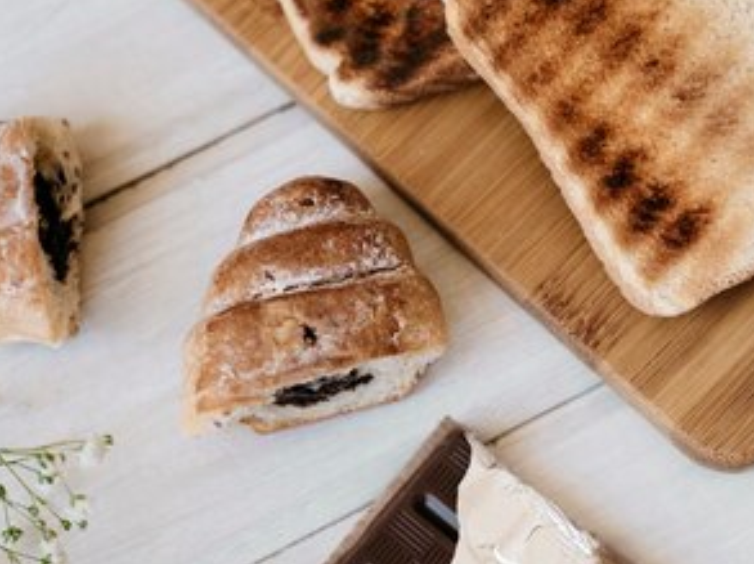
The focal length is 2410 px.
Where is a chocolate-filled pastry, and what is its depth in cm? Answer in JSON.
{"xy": [310, 315], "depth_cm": 56.4}
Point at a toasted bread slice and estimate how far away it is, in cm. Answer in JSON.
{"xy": [729, 50], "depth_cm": 56.7}
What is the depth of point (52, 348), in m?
0.60
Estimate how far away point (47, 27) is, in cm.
61.6
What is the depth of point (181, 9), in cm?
61.3
